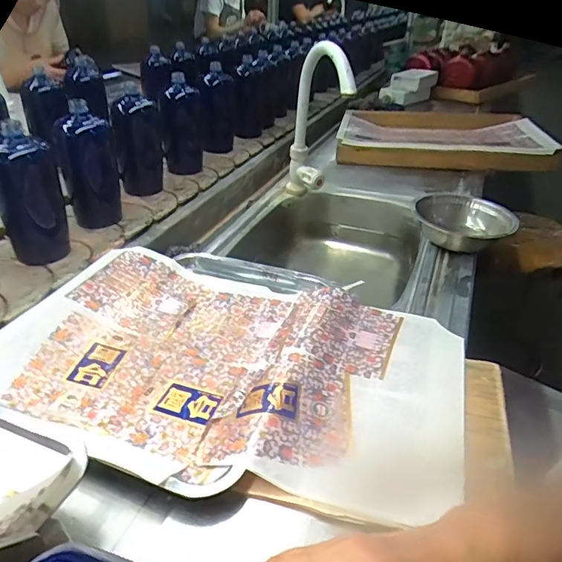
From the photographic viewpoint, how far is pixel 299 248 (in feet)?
3.338

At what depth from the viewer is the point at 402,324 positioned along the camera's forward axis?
581mm

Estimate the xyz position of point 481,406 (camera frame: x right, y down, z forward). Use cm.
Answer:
(20.1, 12.5, 46.7)

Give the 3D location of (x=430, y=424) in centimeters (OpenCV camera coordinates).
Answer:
(14.4, 13.8, 44.7)

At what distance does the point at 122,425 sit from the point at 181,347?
12.3 cm

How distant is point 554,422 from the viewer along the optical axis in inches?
41.79

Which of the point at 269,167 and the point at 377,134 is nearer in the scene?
the point at 269,167

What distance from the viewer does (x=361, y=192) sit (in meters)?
1.002

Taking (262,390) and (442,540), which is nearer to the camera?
(442,540)

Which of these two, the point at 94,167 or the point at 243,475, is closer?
the point at 243,475

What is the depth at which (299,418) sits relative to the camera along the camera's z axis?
1.469ft

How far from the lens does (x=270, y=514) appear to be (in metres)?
0.401

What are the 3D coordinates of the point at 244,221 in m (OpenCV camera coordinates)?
(-0.067, -0.110, 0.870)

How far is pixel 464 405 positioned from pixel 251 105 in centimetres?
103.3

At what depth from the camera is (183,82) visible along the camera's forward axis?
949 mm

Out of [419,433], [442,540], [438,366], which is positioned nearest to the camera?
[442,540]

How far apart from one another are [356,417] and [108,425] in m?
0.240

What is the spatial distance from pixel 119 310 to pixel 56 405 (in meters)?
0.152

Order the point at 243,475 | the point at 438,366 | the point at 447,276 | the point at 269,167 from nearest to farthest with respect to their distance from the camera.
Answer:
the point at 243,475 < the point at 438,366 < the point at 447,276 < the point at 269,167

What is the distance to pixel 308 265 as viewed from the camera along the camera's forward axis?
104.3 centimetres

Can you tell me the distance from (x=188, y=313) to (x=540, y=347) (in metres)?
1.206

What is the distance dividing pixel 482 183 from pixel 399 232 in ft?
1.346

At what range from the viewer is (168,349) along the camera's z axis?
545mm
